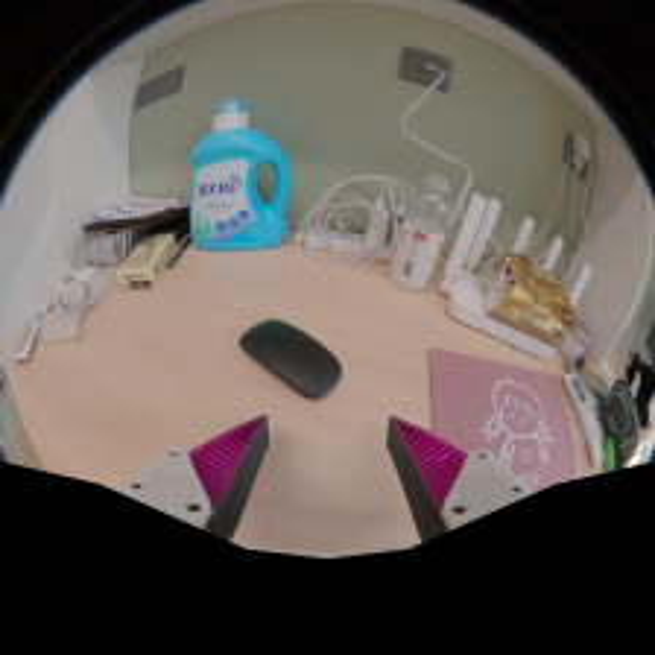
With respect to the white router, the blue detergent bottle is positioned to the left in the frame.
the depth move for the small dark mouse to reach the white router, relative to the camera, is farther
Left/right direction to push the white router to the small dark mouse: left.
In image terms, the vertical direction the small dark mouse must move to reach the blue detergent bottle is up.
